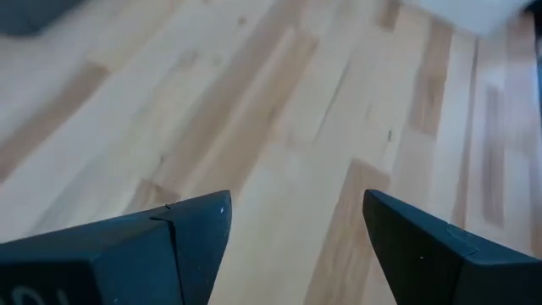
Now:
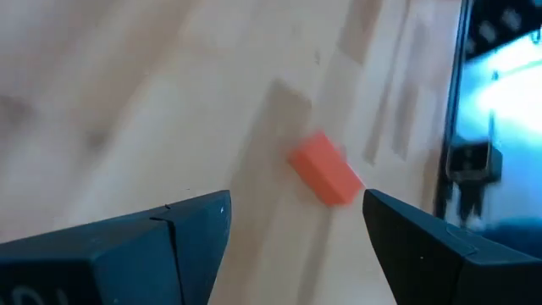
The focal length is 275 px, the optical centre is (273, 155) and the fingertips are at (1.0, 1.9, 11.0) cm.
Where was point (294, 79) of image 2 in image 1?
[370, 156]
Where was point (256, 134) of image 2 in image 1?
[340, 208]
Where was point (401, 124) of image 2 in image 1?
[490, 191]
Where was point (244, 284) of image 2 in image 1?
out of view
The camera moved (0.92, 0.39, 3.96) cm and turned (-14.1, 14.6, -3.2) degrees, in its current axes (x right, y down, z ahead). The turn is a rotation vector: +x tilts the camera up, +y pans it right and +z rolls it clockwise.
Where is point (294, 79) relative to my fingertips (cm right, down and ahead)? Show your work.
In image 1: (370, 156)
Lens distortion: small
Corrected for the turn = (370, 156) rotated by (14.1, -14.6, 3.2) degrees = (299, 92)
Disparity in y = 92 - 79 = 13 px
Pixels from centre = 92 - 155 = -63 px
Depth = (focal length * move down - pixels from centre * move ahead) / disparity = (275 * 0.39 - (-63) * 3.96) / 13 = (107.25 - (-249.48)) / 13 = 356.73 / 13 = 27.4 cm
Right of the camera = (x - centre x) * depth / focal length = (294 - 273) * 27.4 / 275 = 2.1 cm
Down from the camera = (y - centre y) * depth / focal length = (79 - 155) * 27.4 / 275 = -7.6 cm
From the fingertips = (right, down, depth) - fingertips = (2.1, -7.6, 27.4) - (1.0, 1.9, 11.0) = (1.1, -9.5, 16.4) cm
Is that point where the fingertips would close? no
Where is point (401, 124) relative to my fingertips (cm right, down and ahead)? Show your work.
In image 1: (490, 191)
Lens distortion: small
Corrected for the turn = (490, 191) rotated by (14.1, -14.6, 3.2) degrees = (393, 131)
Disparity in x = 393 - 401 = -8 px, too small to triangulate
Depth by eye: about 32.0 cm
Right of the camera = (x - centre x) * depth / focal length = (401 - 273) * 32.0 / 275 = 14.9 cm
Down from the camera = (y - centre y) * depth / focal length = (124 - 155) * 32.0 / 275 = -3.6 cm
From the fingertips = (right, down, depth) - fingertips = (14.9, -3.6, 32.0) - (1.0, 1.9, 11.0) = (13.9, -5.5, 21.0) cm
Is that point where the fingertips would close? no
